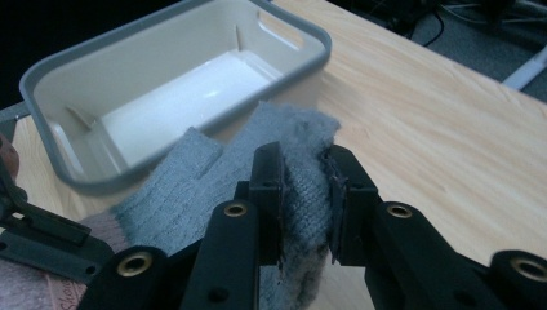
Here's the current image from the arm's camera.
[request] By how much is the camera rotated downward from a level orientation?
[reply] 55 deg.
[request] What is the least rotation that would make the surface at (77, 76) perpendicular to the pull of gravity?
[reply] 85 deg.
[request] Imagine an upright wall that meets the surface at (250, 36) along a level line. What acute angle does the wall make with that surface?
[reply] 2 deg.
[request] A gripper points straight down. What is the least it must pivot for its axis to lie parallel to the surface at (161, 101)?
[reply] 89 deg.
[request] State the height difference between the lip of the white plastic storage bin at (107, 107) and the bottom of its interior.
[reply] 9 centimetres.
